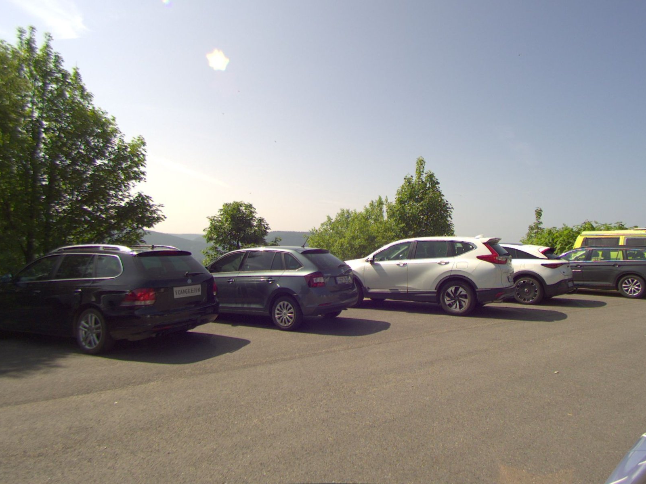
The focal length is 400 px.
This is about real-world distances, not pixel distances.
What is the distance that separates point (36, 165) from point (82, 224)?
9.57ft

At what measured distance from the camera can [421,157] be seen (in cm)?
1729

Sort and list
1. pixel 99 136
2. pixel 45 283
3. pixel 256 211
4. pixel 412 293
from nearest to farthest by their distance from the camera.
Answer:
pixel 45 283
pixel 412 293
pixel 99 136
pixel 256 211

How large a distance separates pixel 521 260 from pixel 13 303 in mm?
10580

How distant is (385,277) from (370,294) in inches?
21.5

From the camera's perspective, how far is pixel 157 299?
18.0 ft

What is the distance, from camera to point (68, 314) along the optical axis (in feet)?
19.3

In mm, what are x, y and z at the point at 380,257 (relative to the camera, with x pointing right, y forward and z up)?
(1364, 9447, -342)

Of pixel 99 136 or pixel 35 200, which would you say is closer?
pixel 35 200

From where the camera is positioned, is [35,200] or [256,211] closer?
[35,200]

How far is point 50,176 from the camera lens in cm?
1350

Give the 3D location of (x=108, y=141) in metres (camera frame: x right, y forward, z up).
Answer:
(-7.67, 14.51, 3.46)

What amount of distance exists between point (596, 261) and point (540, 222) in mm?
12876

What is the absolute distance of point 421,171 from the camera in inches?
675

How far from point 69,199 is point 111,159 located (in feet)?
6.43

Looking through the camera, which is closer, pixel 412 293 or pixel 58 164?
pixel 412 293

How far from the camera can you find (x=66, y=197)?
14.2 meters

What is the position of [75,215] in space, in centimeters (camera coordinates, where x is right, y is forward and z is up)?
(-818, 1349, 83)

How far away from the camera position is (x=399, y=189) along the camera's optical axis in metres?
17.4

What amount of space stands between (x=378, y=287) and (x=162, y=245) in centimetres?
484

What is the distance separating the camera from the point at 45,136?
15.6 m

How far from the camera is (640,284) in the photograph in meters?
10.8

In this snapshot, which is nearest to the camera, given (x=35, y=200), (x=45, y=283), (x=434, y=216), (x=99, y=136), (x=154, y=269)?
(x=154, y=269)
